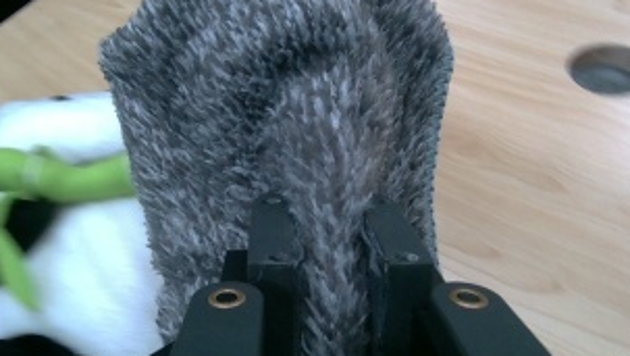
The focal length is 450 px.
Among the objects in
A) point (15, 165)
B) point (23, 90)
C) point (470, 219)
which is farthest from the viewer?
point (23, 90)

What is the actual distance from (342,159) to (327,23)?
0.096ft

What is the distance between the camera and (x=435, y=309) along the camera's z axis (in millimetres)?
71

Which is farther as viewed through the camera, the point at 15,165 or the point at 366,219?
the point at 15,165

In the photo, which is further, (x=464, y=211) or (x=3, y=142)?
(x=464, y=211)

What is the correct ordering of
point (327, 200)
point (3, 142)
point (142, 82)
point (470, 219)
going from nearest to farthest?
1. point (327, 200)
2. point (142, 82)
3. point (3, 142)
4. point (470, 219)

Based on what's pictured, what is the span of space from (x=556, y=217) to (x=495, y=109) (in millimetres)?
87

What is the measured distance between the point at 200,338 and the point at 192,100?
6.3cm

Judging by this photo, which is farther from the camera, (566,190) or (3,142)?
(566,190)

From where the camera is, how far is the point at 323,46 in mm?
99

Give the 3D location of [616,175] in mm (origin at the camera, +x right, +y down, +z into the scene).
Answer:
(172, -1, 270)

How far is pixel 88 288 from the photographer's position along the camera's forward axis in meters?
0.163

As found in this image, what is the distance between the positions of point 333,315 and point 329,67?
5.1cm

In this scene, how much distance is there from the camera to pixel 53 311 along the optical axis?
160 millimetres

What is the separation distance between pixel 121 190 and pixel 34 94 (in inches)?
11.83

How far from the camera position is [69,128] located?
216mm

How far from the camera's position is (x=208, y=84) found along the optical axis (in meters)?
0.103

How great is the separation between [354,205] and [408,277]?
2.0cm

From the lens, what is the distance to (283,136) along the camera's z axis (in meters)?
0.096

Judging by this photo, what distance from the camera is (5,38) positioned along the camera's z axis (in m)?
0.472

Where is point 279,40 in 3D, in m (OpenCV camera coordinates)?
(-0.008, -0.029, 0.097)

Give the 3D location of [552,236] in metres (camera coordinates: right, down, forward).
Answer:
(0.129, 0.032, 0.255)

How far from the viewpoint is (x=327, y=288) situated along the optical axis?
3.29 inches
